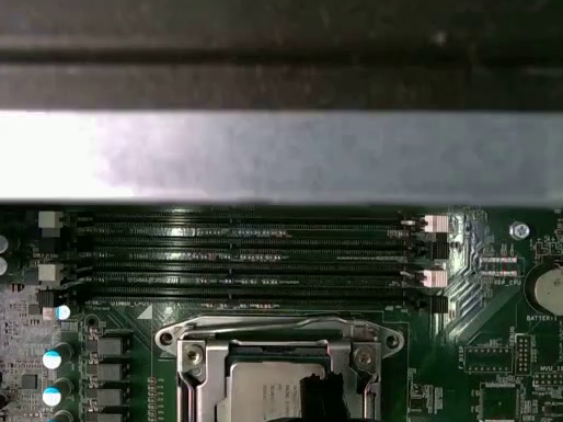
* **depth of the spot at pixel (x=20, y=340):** 18 centimetres
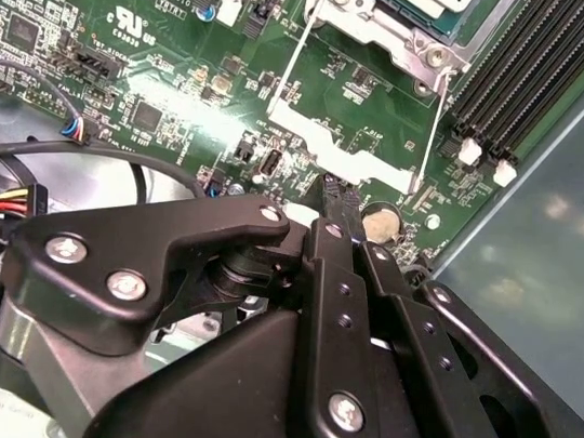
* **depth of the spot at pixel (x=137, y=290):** 7 centimetres
